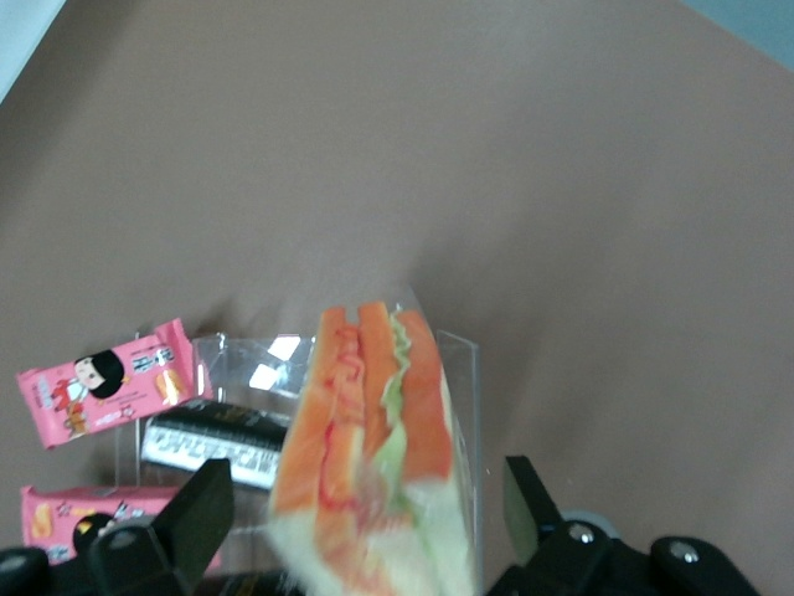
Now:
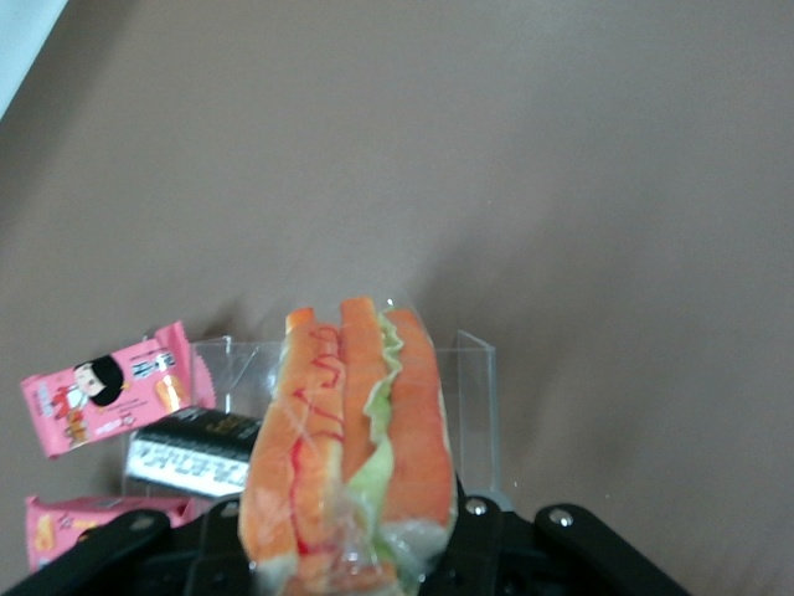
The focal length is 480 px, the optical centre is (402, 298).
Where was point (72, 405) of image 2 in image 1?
[72, 397]
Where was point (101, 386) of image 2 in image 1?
[101, 380]
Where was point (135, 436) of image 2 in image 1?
[151, 423]
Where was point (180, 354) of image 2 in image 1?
[178, 349]
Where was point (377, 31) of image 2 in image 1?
[367, 49]
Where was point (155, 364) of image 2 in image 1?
[155, 359]
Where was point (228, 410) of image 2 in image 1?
[223, 402]
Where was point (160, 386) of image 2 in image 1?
[160, 380]
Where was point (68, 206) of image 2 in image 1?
[61, 205]
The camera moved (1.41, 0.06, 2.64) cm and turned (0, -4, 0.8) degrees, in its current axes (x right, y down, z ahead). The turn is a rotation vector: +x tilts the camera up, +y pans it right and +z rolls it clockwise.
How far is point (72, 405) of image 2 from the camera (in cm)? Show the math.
Same point in image 1: (72, 397)
Lens distortion: small
Corrected for the turn = (72, 397) rotated by (0, 4, -0.8) degrees = (120, 397)
Shift in x = 120 - 72 = 48 px
Pixels from centre = 120 - 402 = -282 px
Depth = (focal length × move right - pixels from centre × move ahead) / shift = (480 × 1.41 - (-282) × 2.64) / 48 = (676.8 - (-744.48)) / 48 = 1421.28 / 48 = 29.6 cm
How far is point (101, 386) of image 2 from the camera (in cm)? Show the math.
Same point in image 1: (101, 380)
Lens distortion: small
Corrected for the turn = (101, 380) rotated by (0, 4, -0.8) degrees = (147, 381)
Shift in x = 147 - 101 = 46 px
Pixels from centre = 147 - 402 = -255 px
Depth = (focal length × move right - pixels from centre × move ahead) / shift = (480 × 1.41 - (-255) × 2.64) / 46 = (676.8 - (-673.2)) / 46 = 1350 / 46 = 29.3 cm
